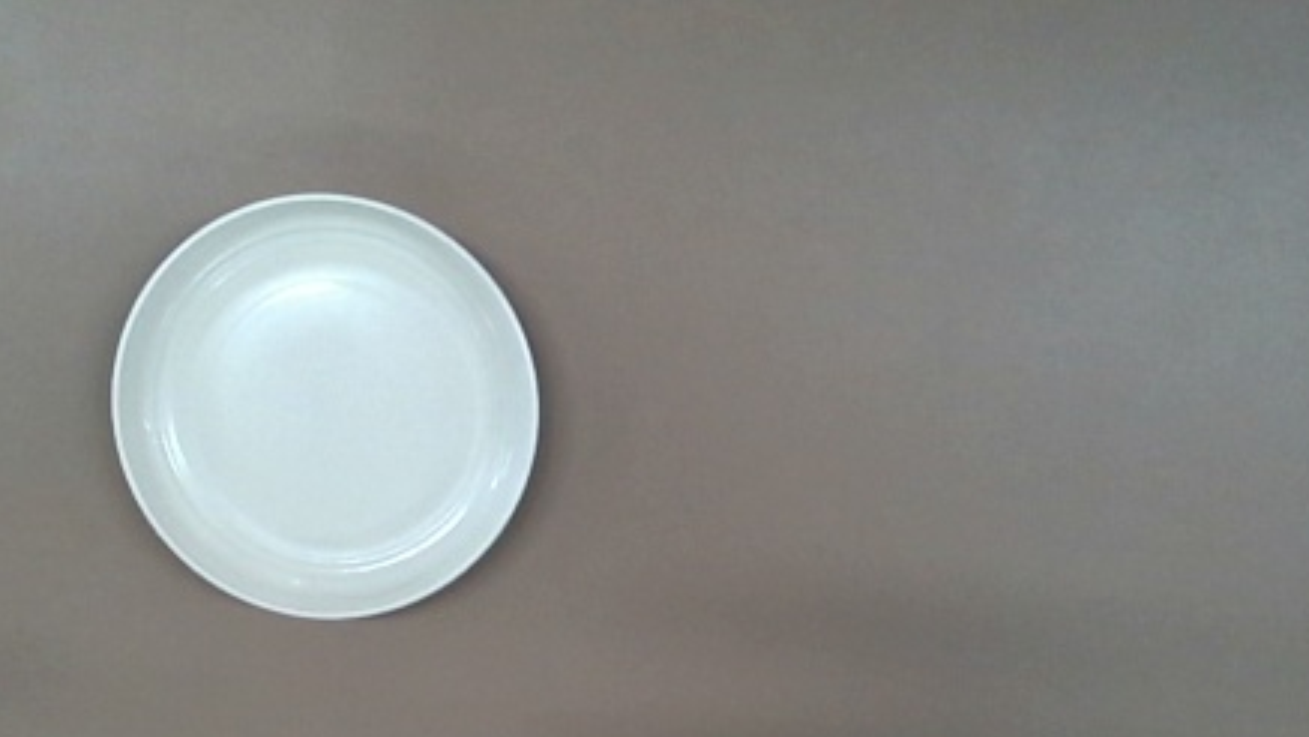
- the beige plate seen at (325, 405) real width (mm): 203
